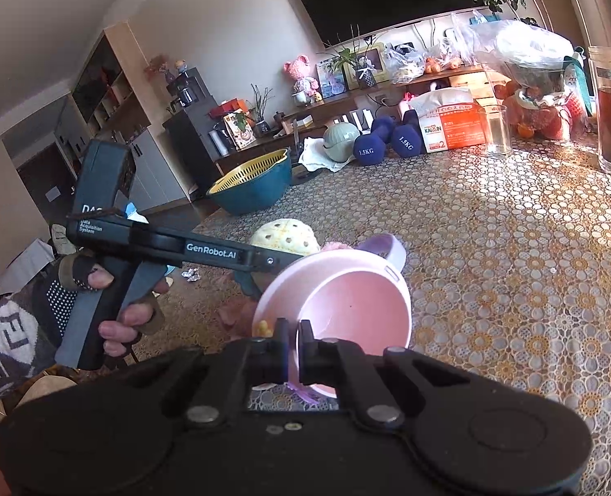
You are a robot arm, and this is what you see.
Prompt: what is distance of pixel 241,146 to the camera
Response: 2.43 m

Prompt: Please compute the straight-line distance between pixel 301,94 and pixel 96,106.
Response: 2.96 m

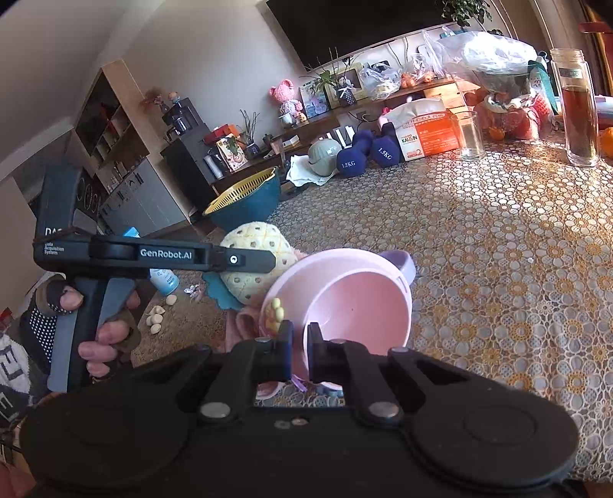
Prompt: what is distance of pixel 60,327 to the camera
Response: 0.16 m

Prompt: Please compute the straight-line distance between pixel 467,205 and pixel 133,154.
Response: 3.69 m

